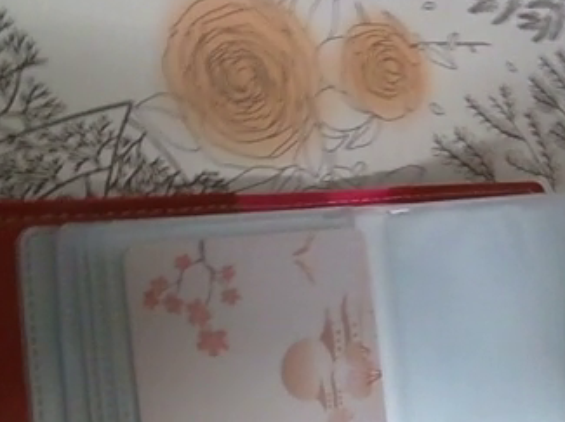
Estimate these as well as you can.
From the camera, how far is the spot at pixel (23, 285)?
11.9 cm

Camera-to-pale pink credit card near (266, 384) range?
13.8 cm

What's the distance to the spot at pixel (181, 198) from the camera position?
14.5 cm

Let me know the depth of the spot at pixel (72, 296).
12.2 cm

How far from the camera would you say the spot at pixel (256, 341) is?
13.8 cm

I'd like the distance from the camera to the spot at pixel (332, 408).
14.5 cm

